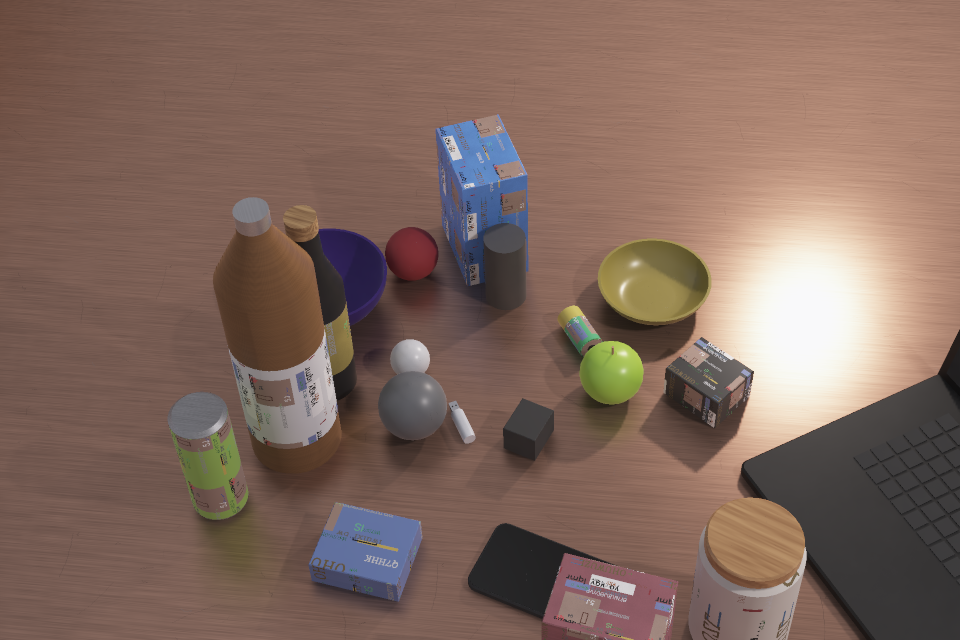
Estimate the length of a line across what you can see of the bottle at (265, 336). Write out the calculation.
Real size ~ 8.6 cm
Edges: (227, 344), (323, 325)
Apparent size = sqrt((323 - 227)**2 + (344 - 325)**2) = 98 px
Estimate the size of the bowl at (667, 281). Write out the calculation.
Real size ~ 11.7 cm
Edges: (598, 281), (711, 281)
Apparent size = 711 - 598 = 113 px
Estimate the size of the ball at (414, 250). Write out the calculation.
Real size ~ 5.4 cm
Edges: (393, 272), (430, 235)
Apparent size = sqrt((430 - 393)**2 + (272 - 235)**2) = 52 px
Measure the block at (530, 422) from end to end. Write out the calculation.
Real size ~ 5.1 cm
Edges: (518, 453), (538, 404)
Apparent size = sqrt((538 - 518)**2 + (453 - 404)**2) = 53 px
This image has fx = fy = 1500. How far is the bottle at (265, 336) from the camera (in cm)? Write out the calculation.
Distance from the camera = focal length * real size / apparent size = 1500 * 8.6 / 98 = 131.6 cm
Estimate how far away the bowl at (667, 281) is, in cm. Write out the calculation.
Distance from the camera = focal length * real size / apparent size = 1500 * 11.7 / 113 = 155.3 cm
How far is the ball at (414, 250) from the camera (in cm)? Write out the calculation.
Distance from the camera = focal length * real size / apparent size = 1500 * 5.4 / 52 = 155.8 cm
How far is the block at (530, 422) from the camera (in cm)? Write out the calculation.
Distance from the camera = focal length * real size / apparent size = 1500 * 5.1 / 53 = 144.3 cm
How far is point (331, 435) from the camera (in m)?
1.437
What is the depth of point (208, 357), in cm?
154.4
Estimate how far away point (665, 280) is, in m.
1.590
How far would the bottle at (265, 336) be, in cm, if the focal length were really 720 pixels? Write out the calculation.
Distance from the camera = focal length * real size / apparent size = 720 * 8.6 / 98 = 63.2 cm
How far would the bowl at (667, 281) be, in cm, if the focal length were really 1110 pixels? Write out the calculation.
Distance from the camera = focal length * real size / apparent size = 1110 * 11.7 / 113 = 114.9 cm
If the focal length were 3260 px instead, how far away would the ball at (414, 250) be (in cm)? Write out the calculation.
Distance from the camera = focal length * real size / apparent size = 3260 * 5.4 / 52 = 338.5 cm
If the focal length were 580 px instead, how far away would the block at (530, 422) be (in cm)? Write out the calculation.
Distance from the camera = focal length * real size / apparent size = 580 * 5.1 / 53 = 55.8 cm
